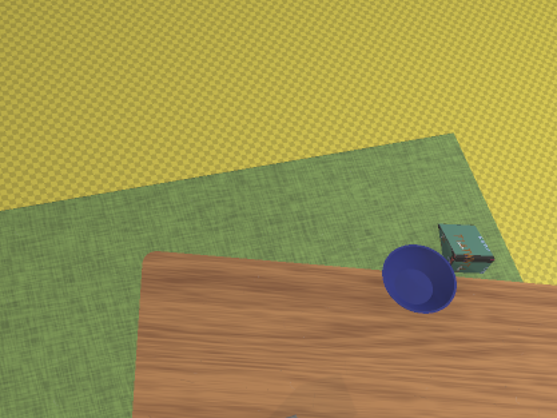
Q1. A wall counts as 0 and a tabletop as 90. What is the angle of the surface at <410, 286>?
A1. 90 degrees

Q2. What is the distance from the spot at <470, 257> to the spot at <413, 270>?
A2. 0.067 m

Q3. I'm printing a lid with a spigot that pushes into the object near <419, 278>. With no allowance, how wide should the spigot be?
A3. 0.082 m

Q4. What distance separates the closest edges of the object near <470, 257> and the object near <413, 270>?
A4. 0.006 m

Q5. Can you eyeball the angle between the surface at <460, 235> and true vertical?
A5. 61 degrees

